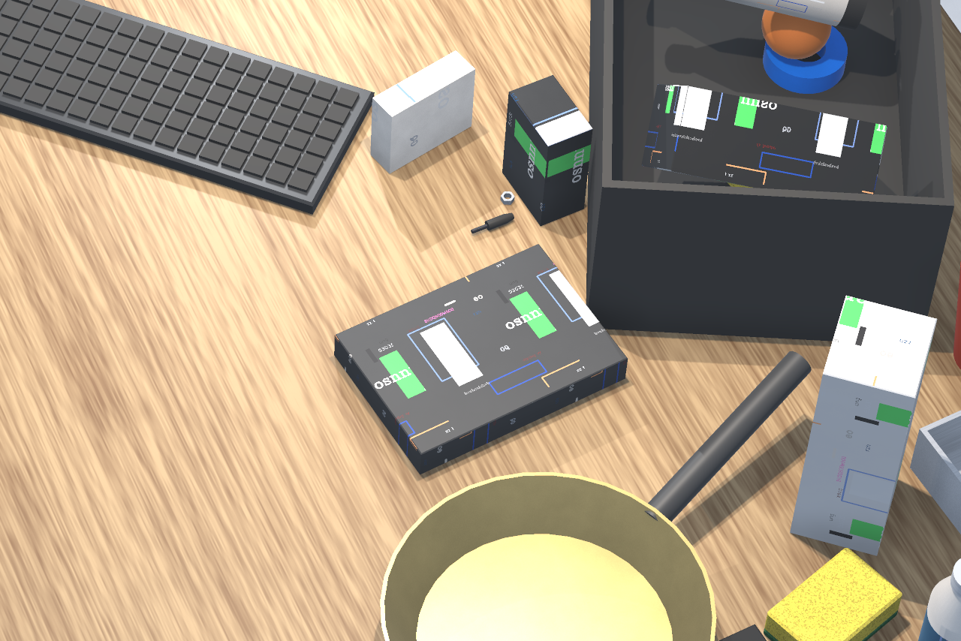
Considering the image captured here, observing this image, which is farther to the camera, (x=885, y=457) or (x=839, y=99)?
(x=839, y=99)

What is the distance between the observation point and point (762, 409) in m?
2.581

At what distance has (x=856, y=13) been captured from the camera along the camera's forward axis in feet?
9.095

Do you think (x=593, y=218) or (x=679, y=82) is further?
(x=679, y=82)

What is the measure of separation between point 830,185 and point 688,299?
0.140 metres

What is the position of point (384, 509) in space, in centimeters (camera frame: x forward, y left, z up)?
(258.7, 7.1, -14.0)

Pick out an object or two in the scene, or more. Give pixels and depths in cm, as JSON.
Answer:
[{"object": "plug", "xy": [495, 222], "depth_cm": 275.1}, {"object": "box", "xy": [546, 150], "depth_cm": 268.8}]

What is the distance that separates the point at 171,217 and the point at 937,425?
2.044 ft

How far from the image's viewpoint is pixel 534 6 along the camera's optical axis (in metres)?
2.905

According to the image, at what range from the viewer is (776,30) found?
2818mm

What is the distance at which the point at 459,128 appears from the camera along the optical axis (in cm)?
281.1

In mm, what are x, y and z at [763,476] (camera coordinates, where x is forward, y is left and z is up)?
(2622, -212, -117)

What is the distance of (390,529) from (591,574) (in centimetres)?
15.3

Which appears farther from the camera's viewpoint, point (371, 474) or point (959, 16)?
point (959, 16)

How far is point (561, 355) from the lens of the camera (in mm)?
2648

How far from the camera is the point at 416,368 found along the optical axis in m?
2.634

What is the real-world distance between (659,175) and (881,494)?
0.393 meters

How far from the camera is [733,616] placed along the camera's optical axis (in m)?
2.543
